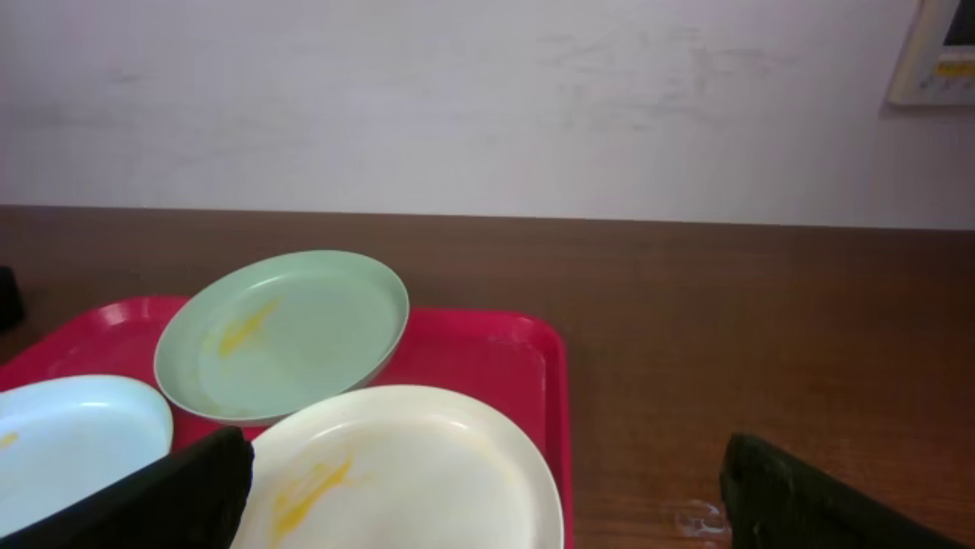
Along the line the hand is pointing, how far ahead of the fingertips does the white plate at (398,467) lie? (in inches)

Roughly 5.8 inches.

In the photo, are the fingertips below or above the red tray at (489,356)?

Below.

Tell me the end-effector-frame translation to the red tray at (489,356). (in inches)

0.1 inches right, 5.9 inches down, 10.1 inches forward.

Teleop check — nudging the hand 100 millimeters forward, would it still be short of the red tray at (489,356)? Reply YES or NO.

YES

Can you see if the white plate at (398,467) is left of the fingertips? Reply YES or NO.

YES

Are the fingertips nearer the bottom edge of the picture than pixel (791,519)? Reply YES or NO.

NO.

